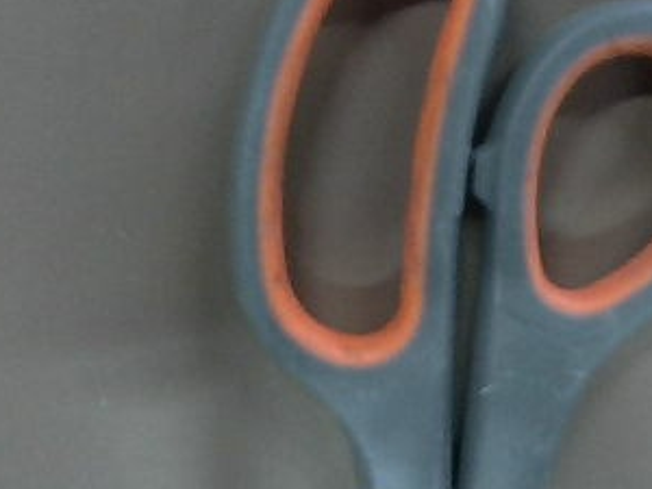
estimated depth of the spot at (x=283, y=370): 16 cm
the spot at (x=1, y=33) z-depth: 15 cm
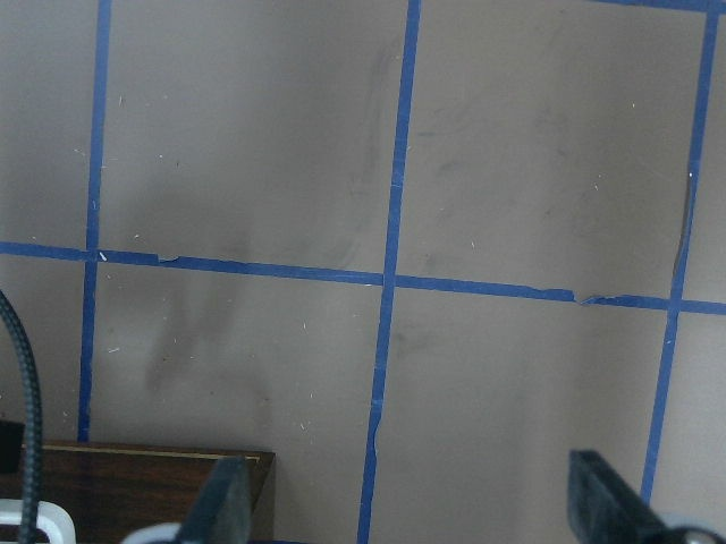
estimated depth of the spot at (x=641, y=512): 11 cm
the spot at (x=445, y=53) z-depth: 41 cm
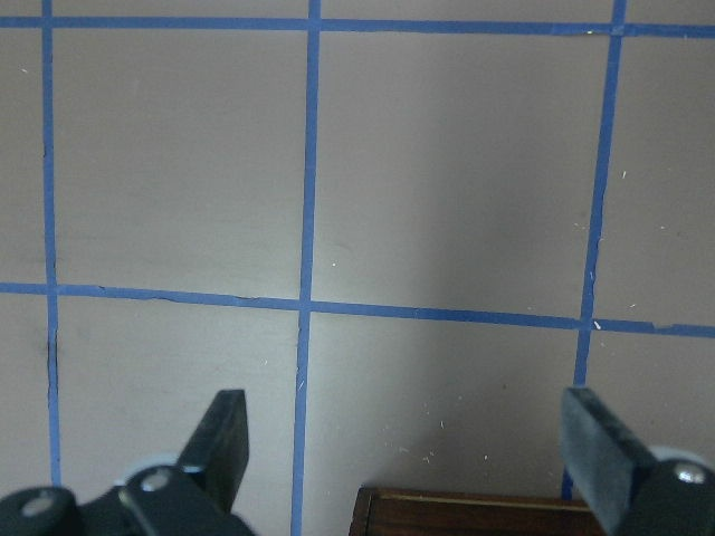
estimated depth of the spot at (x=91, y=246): 47 cm
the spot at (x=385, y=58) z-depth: 43 cm
